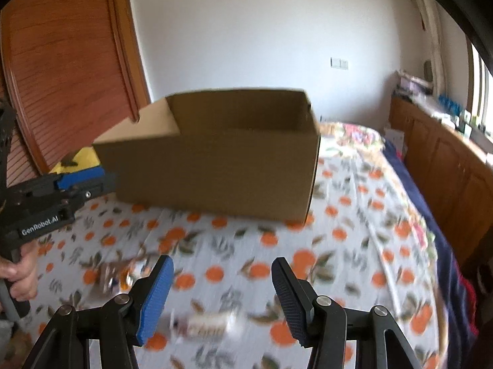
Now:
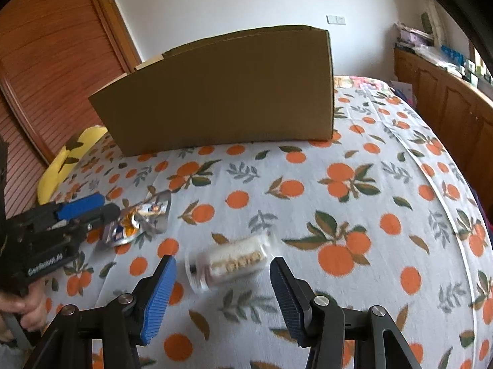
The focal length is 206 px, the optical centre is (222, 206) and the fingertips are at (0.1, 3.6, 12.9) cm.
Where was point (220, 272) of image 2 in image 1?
[194, 334]
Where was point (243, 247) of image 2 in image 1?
[213, 319]
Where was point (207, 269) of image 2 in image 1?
[184, 330]
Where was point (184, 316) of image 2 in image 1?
[166, 360]
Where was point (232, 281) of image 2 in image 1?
[203, 341]
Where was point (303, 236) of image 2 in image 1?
[261, 315]
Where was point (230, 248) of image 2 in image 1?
[204, 318]
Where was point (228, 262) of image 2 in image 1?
[201, 329]
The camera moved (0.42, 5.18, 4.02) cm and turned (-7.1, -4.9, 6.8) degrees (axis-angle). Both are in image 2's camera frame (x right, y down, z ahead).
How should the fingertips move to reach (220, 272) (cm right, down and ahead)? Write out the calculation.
Match in image 1: (194, 334)
Lens distortion: too large to triangulate
Depth by eye ≈ 12.6 cm
Right of the camera ≈ -0.1 cm
Down from the camera ≈ 4.2 cm
From the fingertips = (right, down, depth) - fingertips = (-0.1, 4.2, 12.6) - (0.1, 3.6, 12.9) = (-0.2, 0.6, -0.3) cm
Would closing now pinch that exact spot? yes
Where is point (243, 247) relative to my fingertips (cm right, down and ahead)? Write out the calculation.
Match in image 1: (213, 319)
Lens distortion: too large to triangulate
Depth by eye ≈ 13.1 cm
Right of the camera = (x - centre x) * depth / focal length = (243 - 222) * 13.1 / 206 = 1.3 cm
Down from the camera = (y - centre y) * depth / focal length = (247 - 206) * 13.1 / 206 = 2.6 cm
From the fingertips = (right, down, depth) - fingertips = (1.3, 2.6, 13.1) - (0.1, 3.6, 12.9) = (1.2, -1.0, 0.2) cm
Would closing now pinch that exact spot? yes
